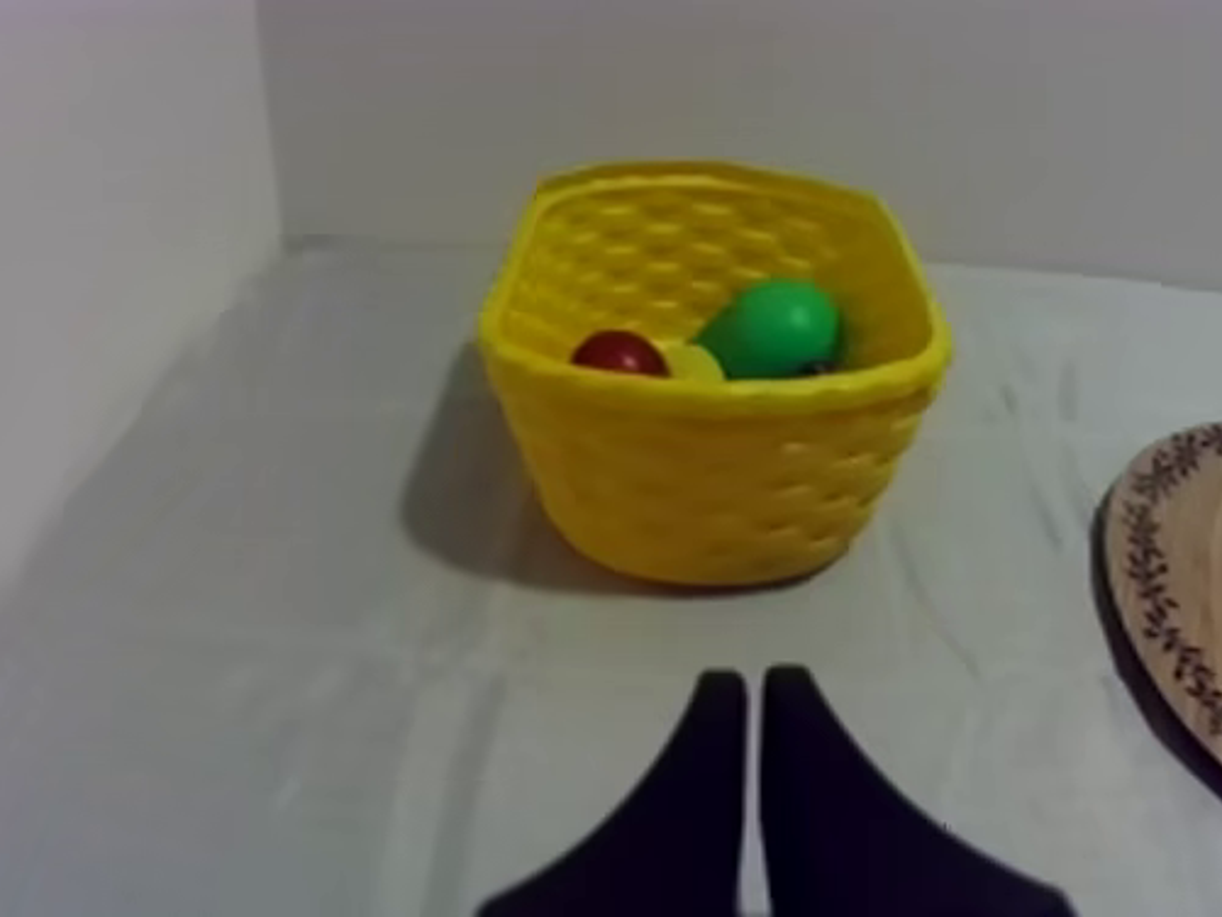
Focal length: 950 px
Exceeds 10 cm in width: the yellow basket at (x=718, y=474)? yep
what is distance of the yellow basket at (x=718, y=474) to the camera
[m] Approximately 0.332 m.
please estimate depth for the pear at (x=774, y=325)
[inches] Around 18.0 in.
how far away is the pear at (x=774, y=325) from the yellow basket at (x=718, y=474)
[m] 0.147 m or so.
